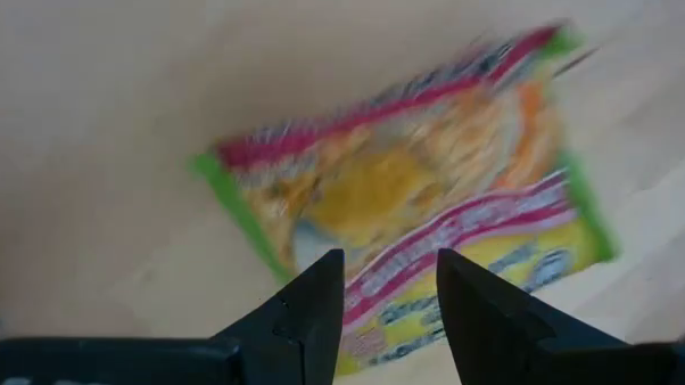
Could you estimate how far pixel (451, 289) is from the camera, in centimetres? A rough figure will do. Roughly 9 centimetres from the viewpoint.
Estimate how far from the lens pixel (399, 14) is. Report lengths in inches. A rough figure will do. 6 inches from the camera.
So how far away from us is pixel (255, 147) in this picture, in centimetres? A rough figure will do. I'd say 16 centimetres.
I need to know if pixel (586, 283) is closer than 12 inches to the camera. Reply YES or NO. YES
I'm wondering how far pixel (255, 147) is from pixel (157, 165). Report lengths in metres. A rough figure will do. Around 0.04 metres, point to point.
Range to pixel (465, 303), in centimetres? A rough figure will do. Close to 8 centimetres.
